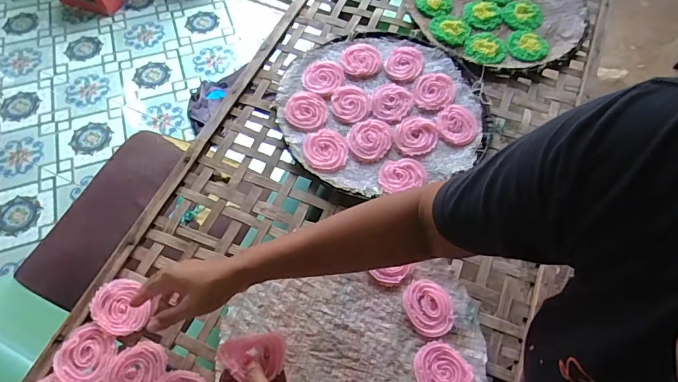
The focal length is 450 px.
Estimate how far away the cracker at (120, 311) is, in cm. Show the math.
Edges: (89, 303), (153, 303)
True span ~ 9.1 cm
Span in the image = 153 - 89 = 64 px
Depth = focal length * true span / span in the image = 450 * 9.1 / 64 = 64.0 cm
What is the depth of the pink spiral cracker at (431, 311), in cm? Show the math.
Edges: (428, 279), (428, 337)
True span ~ 8.4 cm
Span in the image = 337 - 279 = 58 px
Depth = focal length * true span / span in the image = 450 * 8.4 / 58 = 65.2 cm
